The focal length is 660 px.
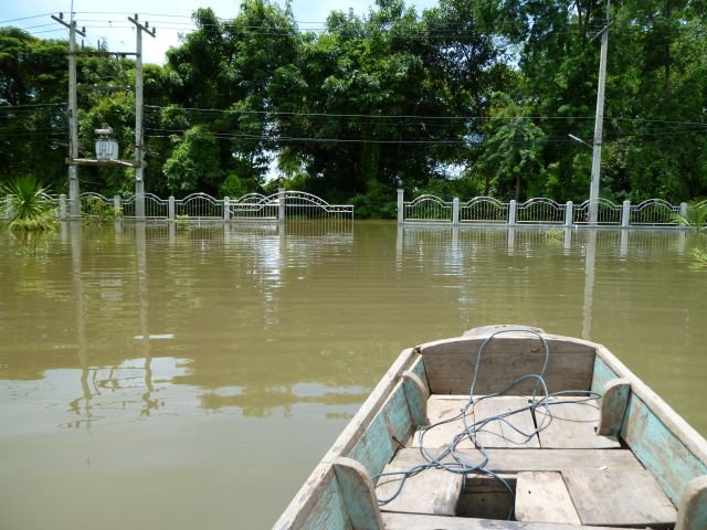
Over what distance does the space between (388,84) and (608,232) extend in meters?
12.4

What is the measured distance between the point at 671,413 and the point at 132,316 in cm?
574

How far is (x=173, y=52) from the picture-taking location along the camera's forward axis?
3125cm

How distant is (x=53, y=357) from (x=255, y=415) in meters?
2.31

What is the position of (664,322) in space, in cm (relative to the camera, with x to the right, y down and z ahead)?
(335, 62, 711)

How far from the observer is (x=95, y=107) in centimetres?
3016

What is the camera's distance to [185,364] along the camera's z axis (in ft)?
17.7

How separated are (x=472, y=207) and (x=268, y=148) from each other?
10.8 metres

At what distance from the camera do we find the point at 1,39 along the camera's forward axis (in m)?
31.2

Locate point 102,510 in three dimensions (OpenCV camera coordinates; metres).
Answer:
(-1.18, 1.15, 3.09)

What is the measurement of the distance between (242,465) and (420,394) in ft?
3.37

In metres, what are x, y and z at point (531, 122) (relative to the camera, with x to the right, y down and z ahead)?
(7.59, -6.09, 28.11)

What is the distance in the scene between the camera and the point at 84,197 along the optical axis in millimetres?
28094

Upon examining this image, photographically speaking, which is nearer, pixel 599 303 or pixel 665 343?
pixel 665 343

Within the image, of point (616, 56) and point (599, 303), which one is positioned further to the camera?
point (616, 56)

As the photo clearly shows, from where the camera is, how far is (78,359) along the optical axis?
5.55m

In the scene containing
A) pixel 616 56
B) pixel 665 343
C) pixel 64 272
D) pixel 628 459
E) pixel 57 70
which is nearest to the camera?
pixel 628 459

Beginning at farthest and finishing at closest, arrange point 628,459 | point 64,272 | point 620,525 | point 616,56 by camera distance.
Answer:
point 616,56 > point 64,272 > point 628,459 > point 620,525

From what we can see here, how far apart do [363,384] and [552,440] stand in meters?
1.87

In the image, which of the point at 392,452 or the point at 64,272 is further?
the point at 64,272

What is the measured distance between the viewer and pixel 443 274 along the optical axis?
10.8 m

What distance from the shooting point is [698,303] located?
8.32m

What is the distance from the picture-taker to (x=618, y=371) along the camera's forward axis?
3.53m
